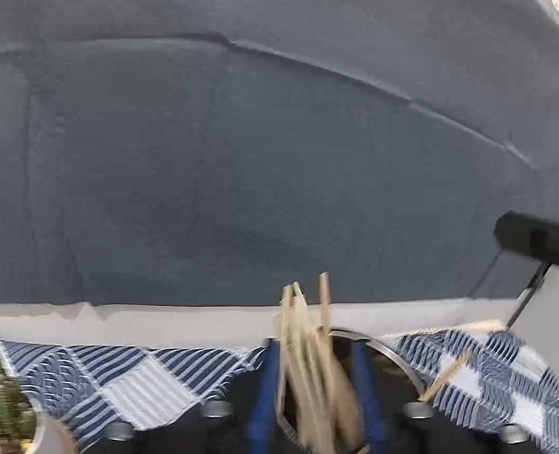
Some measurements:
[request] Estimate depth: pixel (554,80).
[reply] 36.0cm.
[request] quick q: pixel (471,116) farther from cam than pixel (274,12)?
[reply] Yep
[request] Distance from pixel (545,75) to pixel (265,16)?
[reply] approx 45.5cm
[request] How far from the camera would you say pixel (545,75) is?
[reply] I'd say 35.1cm.
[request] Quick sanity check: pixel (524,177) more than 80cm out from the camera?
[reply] Nope
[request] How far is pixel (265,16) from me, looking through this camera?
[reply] About 25.7cm from the camera.
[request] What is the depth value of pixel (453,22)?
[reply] About 29.1cm.
